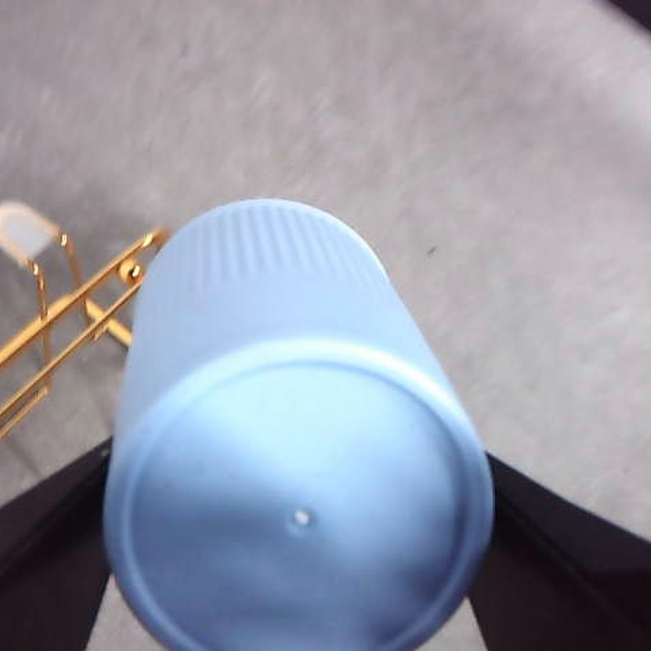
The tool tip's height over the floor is 25.5 cm.
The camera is 38.5 cm above the floor.
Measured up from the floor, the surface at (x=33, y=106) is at 0.0 cm.
